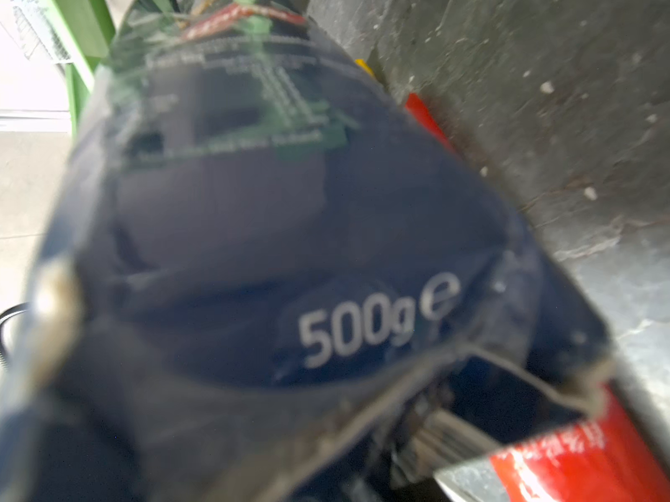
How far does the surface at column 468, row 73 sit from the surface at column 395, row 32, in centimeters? approx 9.4 cm
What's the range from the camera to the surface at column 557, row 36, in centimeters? About 15.0 cm.
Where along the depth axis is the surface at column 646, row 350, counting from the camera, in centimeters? Around 13.8 cm.
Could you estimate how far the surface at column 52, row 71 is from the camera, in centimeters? I'd say 59.6 cm.
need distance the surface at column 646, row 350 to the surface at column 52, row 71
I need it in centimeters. My estimate is 100.2 cm.
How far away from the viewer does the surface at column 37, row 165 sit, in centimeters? Estimated at 69.4 cm.
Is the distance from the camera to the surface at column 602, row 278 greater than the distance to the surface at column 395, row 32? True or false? False
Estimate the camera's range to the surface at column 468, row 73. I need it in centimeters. I'd say 19.5 cm.
